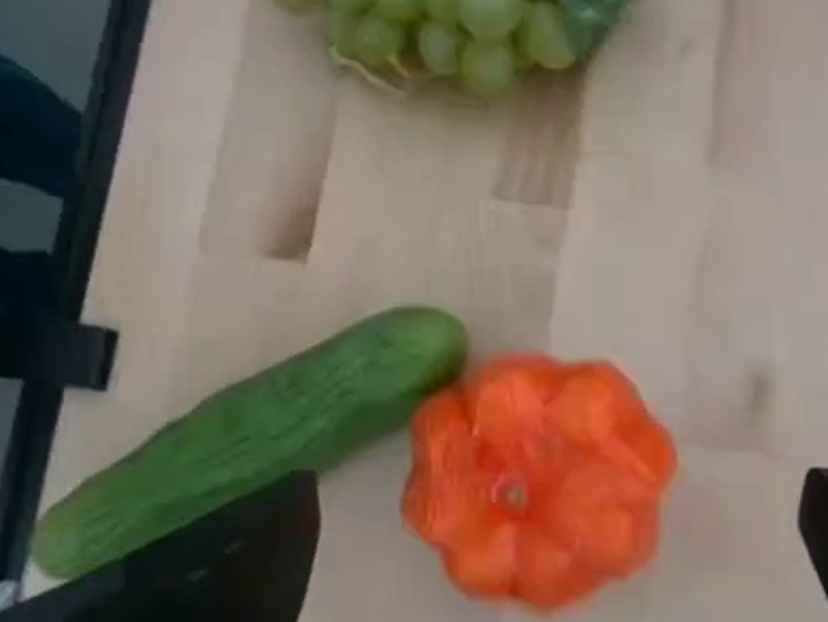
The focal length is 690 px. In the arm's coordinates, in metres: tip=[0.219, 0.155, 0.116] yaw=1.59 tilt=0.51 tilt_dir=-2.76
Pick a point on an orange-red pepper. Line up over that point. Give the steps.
Orange-red pepper: pixel (539, 480)
Going straight down, the gripper lands at: (586, 482)
Gap right in the picture ≈ -0.012 m
Gap up in the picture ≈ 0.000 m
Picture right, in the arm's axes = (cos(yaw), sin(yaw)) = (cos(1.59), sin(1.59)) = (-0.019, 1.000)
Picture up, in the arm's axes = (-sin(yaw), cos(yaw)) = (-1.000, -0.019)
Move = gap right * picture right + gap up * picture up = -0.012 * (-0.019, 1.000) + 0.000 * (-1.000, -0.019) = (0.000, -0.012) m
Goal = tip + move = (0.219, 0.155) + (0.000, -0.012) = (0.219, 0.143) m
Distance to move = sqrt(0.000^2 + (-0.012)^2) = 0.012 m
Lined up before moving (within 0.02 m)? 0.012 < 0.02, so yes
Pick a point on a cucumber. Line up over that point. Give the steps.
Cucumber: pixel (247, 439)
Going straight down, the gripper lands at: (586, 482)
Gap right in the picture ≈ -0.108 m
Gap up in the picture ≈ 0.011 m
Picture right, in the arm's axes = (cos(yaw), sin(yaw)) = (cos(1.59), sin(1.59)) = (-0.019, 1.000)
Picture up, in the arm's axes = (-sin(yaw), cos(yaw)) = (-1.000, -0.019)
Move = gap right * picture right + gap up * picture up = -0.108 * (-0.019, 1.000) + 0.011 * (-1.000, -0.019) = (-0.009, -0.108) m
Goal = tip + move = (0.219, 0.155) + (-0.009, -0.108) = (0.210, 0.047) m
Distance to move = sqrt((-0.009)^2 + (-0.108)^2) = 0.108 m
Lined up before moving (within 0.02 m)? 0.108 >= 0.02, so no
